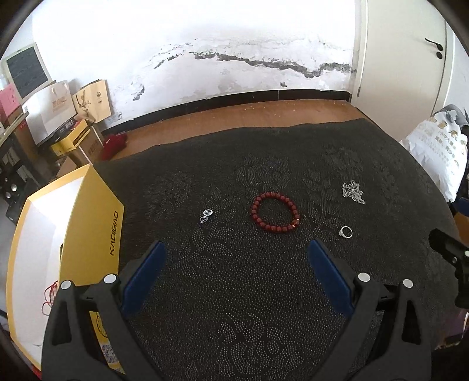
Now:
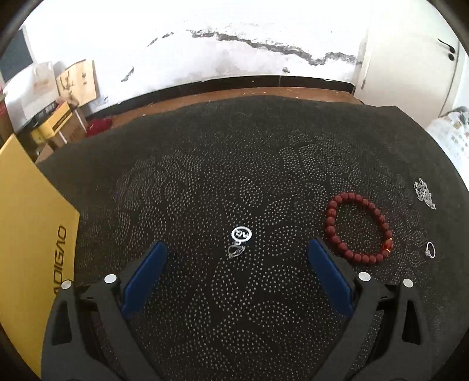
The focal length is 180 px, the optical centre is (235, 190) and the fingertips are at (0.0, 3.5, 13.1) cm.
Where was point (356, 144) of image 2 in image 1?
[295, 160]
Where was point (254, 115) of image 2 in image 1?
[228, 144]
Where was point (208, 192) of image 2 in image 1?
[195, 193]
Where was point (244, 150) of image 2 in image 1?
[216, 169]
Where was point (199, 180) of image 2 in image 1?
[191, 187]
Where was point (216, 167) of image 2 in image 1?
[200, 179]
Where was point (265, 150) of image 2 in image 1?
[227, 169]
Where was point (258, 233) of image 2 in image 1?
[216, 213]
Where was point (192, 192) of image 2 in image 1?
[187, 193]
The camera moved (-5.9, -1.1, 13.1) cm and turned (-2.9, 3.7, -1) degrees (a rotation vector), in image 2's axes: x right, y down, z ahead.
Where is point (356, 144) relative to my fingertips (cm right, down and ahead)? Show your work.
Match in image 1: (295, 160)
Lens distortion: too large to triangulate
Estimated depth ≈ 17.6 cm
Right of the camera ≈ 14.7 cm
Down from the camera ≈ -5.6 cm
Offset = (right, down, depth) - fingertips = (14.7, -5.6, 17.6) - (0.0, 3.5, 13.1) = (14.7, -9.1, 4.5) cm
Would the fingertips close on that exact spot? no
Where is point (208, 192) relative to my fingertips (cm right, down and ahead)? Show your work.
Match in image 1: (195, 193)
Lens distortion: too large to triangulate
Estimated depth ≈ 14.0 cm
Right of the camera = (x - centre x) * depth / focal length = (208 - 235) * 14.0 / 180 = -2.1 cm
Down from the camera = (y - centre y) * depth / focal length = (192 - 190) * 14.0 / 180 = 0.2 cm
Offset = (right, down, depth) - fingertips = (-2.1, 0.2, 14.0) - (0.0, 3.5, 13.1) = (-2.1, -3.3, 0.9) cm
Would the fingertips close on that exact spot? no
